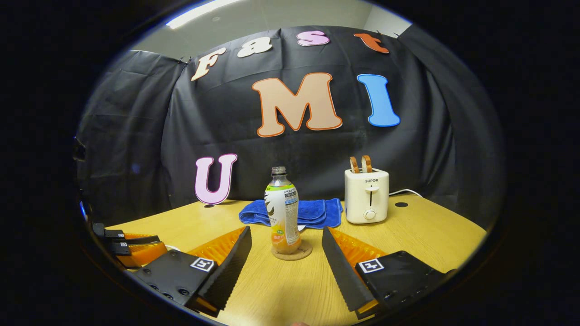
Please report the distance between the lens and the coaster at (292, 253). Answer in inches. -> 10.4 in
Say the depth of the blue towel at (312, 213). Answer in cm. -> 44.5 cm
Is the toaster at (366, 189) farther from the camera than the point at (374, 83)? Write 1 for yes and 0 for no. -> 0
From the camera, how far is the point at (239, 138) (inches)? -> 25.3 in
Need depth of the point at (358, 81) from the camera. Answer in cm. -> 49.4 cm
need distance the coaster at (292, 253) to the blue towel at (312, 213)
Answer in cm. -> 19.8 cm
